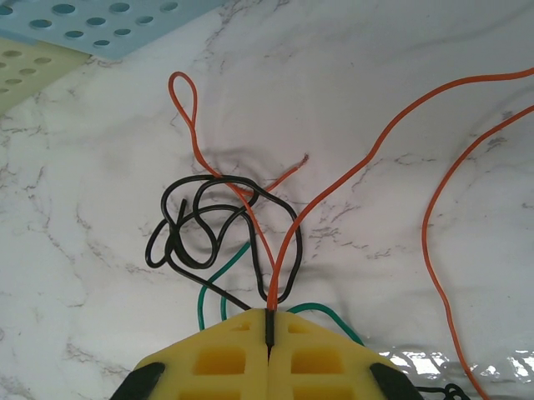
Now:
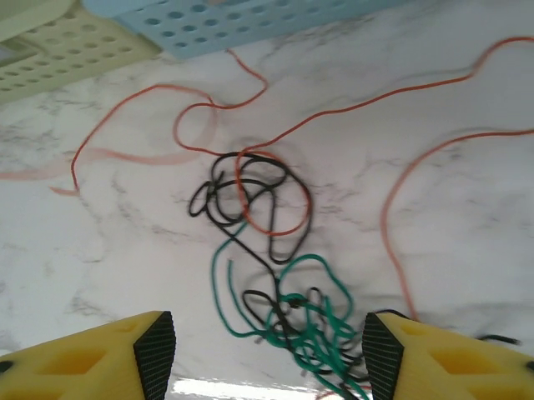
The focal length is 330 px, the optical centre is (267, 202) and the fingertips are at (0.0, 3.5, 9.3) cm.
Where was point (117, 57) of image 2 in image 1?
[41, 72]
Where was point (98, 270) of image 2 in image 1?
[83, 315]
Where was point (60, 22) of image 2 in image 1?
out of view
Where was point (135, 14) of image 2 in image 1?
[8, 19]
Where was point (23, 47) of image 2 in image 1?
out of view
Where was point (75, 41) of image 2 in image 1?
out of view
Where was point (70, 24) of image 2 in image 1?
out of view
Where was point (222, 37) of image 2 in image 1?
[148, 23]
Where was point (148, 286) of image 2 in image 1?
[134, 331]
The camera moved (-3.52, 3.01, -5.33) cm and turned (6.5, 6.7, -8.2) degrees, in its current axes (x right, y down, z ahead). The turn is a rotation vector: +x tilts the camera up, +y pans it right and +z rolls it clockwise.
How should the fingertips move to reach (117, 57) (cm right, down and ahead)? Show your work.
Same point in image 1: (41, 72)
Lens distortion: small
Corrected for the turn = (41, 72) rotated by (-6.5, -6.7, 8.2) degrees = (11, 70)
Shift in x = 11 - 117 = -106 px
Pixels from centre = 11 - 267 = -256 px
Depth = (focal length * move right - pixels from centre * move ahead) / shift = (330 * (-3.52) - (-256) * (-5.33)) / (-106) = (-1161.6 - 1364.48) / (-106) = -2526.08 / (-106) = 23.8 cm
Right of the camera ~ -10.9 cm
Down from the camera ~ -10.6 cm
From the fingertips = (right, down, depth) - fingertips = (-10.9, -10.6, 23.8) - (0.0, 3.5, 9.3) = (-10.9, -14.1, 14.5) cm
Between the fingers? no
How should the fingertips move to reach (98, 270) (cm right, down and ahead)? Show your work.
Same point in image 1: (83, 315)
Lens distortion: small
Corrected for the turn = (83, 315) rotated by (-6.5, -6.7, 8.2) degrees = (-1, 335)
Shift in x = -1 - 98 = -99 px
Pixels from centre = -1 - 267 = -268 px
Depth = (focal length * move right - pixels from centre * move ahead) / shift = (330 * (-3.52) - (-268) * (-5.33)) / (-99) = (-1161.6 - 1428.44) / (-99) = -2590.04 / (-99) = 26.2 cm
Right of the camera = (x - centre x) * depth / focal length = (98 - 267) * 26.2 / 330 = -13.4 cm
Down from the camera = (y - centre y) * depth / focal length = (270 - 202) * 26.2 / 330 = 5.4 cm
From the fingertips = (right, down, depth) - fingertips = (-13.4, 5.4, 26.2) - (0.0, 3.5, 9.3) = (-13.4, 1.9, 16.9) cm
Between the fingers? no
